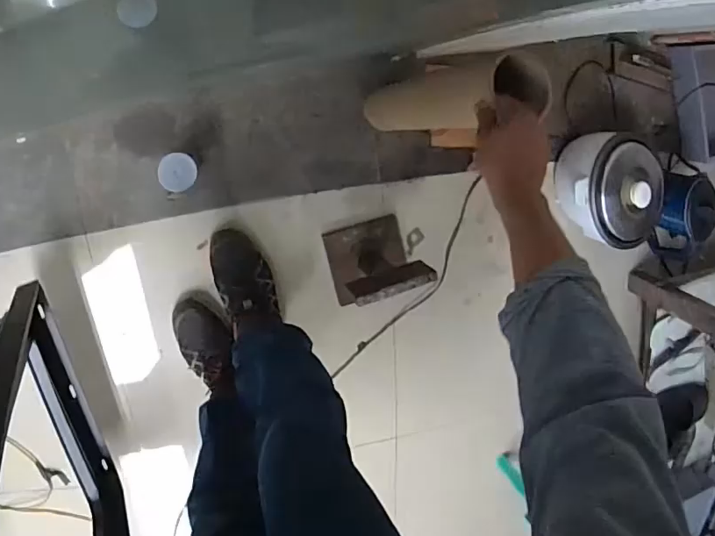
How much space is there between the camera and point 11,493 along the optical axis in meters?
1.02

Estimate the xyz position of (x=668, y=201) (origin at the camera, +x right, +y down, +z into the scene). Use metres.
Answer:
(0.925, -0.194, 1.378)

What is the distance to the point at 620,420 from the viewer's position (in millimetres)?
292

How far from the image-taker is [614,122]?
4.021ft

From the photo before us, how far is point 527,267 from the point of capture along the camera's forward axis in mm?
480

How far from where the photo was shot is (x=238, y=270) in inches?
40.23

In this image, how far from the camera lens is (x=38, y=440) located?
3.377 feet

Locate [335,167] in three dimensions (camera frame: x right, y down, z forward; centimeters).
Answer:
(-4.0, -20.2, 108.8)

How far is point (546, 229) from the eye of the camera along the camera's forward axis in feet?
1.67

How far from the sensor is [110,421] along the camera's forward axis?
105.6cm

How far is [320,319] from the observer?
1.14 metres

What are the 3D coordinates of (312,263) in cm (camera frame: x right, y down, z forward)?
(-9.1, -0.9, 109.8)
